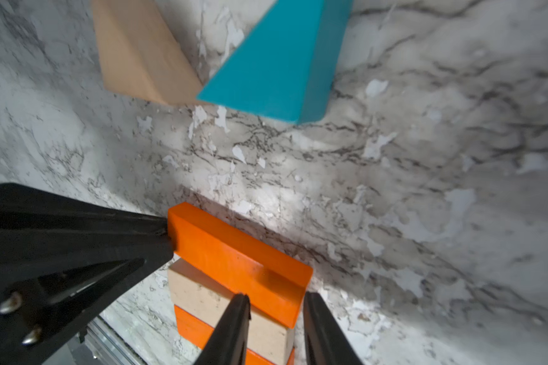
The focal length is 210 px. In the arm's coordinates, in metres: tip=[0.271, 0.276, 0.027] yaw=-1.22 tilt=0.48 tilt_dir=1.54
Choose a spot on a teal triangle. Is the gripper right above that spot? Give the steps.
Teal triangle: at (272, 80)
Where the gripper would land: (277, 298)
Offset right in the picture ≈ 0.005 m (measured parallel to the ground, though from here the point appears left of the landing spot)
Offset up in the picture ≈ 0.086 m
Picture right, in the arm's axes = (cos(yaw), sin(yaw)) = (cos(-1.22), sin(-1.22)) = (0.344, -0.939)
Picture up, in the arm's axes = (-sin(yaw), cos(yaw)) = (0.939, 0.344)
Move = offset right × picture right + offset up × picture up = 0.005 × (0.344, -0.939) + 0.086 × (0.939, 0.344) = (0.082, 0.025) m
Goal = tip + move = (0.271, 0.276) + (0.082, 0.025) = (0.353, 0.301) m
Distance to move = √(0.082² + 0.025²) = 0.086 m
Lined up (within 0.02 m)? 0.086 ≥ 0.02, so no
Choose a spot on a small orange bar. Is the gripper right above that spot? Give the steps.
Small orange bar: at (249, 267)
Where the gripper would land: (277, 298)
Offset right in the picture ≈ -0.016 m
Offset up in the picture ≈ 0.010 m
Picture right, in the arm's axes = (cos(yaw), sin(yaw)) = (cos(-1.22), sin(-1.22)) = (0.344, -0.939)
Picture up, in the arm's axes = (-sin(yaw), cos(yaw)) = (0.939, 0.344)
Move = offset right × picture right + offset up × picture up = -0.016 × (0.344, -0.939) + 0.010 × (0.939, 0.344) = (0.004, 0.018) m
Goal = tip + move = (0.271, 0.276) + (0.004, 0.018) = (0.275, 0.294) m
Distance to move = √(0.004² + 0.018²) = 0.018 m
Lined up (within 0.02 m)? 0.018 < 0.02, so yes
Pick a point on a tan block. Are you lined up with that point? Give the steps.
Tan block: at (198, 295)
Where the gripper would land: (277, 298)
Offset right in the picture ≈ -0.055 m
Offset up in the picture ≈ -0.023 m
Picture right, in the arm's axes = (cos(yaw), sin(yaw)) = (cos(-1.22), sin(-1.22)) = (0.344, -0.939)
Picture up, in the arm's axes = (-sin(yaw), cos(yaw)) = (0.939, 0.344)
Move = offset right × picture right + offset up × picture up = -0.055 × (0.344, -0.939) + (-0.023) × (0.939, 0.344) = (-0.041, 0.044) m
Goal = tip + move = (0.271, 0.276) + (-0.041, 0.044) = (0.230, 0.320) m
Distance to move = √((-0.041)² + 0.044²) = 0.060 m
Lined up (within 0.02 m)? 0.060 ≥ 0.02, so no
